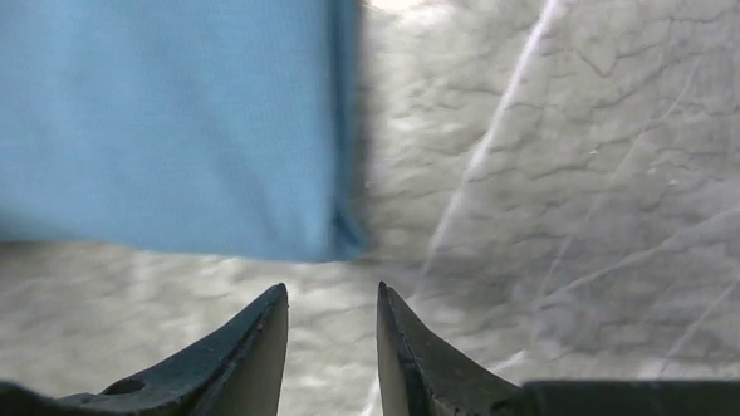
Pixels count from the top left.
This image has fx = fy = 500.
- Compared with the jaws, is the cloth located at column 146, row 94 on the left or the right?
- The cloth located at column 146, row 94? left.
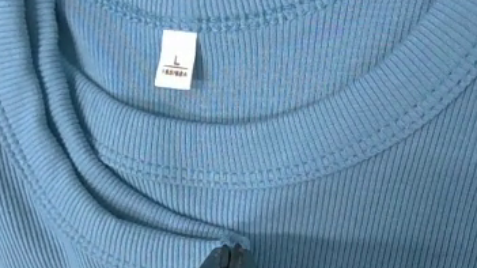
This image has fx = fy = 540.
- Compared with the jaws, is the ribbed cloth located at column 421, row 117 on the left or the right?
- The ribbed cloth located at column 421, row 117? right.
